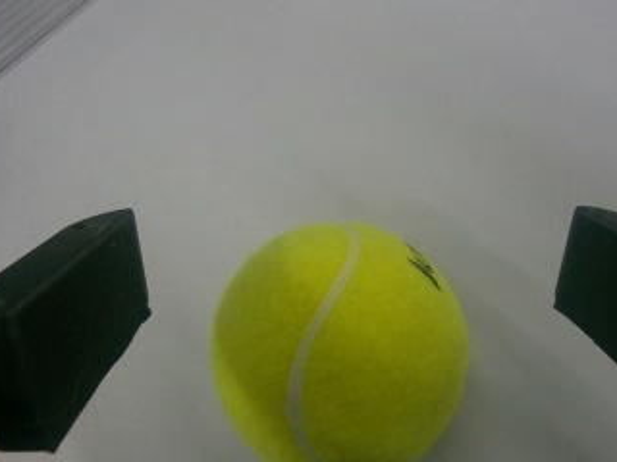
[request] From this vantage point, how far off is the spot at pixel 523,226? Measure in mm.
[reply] 147 millimetres
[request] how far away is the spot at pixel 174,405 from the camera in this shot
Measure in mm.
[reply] 152 millimetres
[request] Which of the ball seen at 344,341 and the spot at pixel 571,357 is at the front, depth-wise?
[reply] the ball seen at 344,341
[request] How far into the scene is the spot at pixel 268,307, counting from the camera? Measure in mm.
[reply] 95 millimetres
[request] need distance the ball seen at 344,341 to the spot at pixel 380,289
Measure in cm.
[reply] 1.4 centimetres
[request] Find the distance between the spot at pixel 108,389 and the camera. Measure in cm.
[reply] 16.0 centimetres
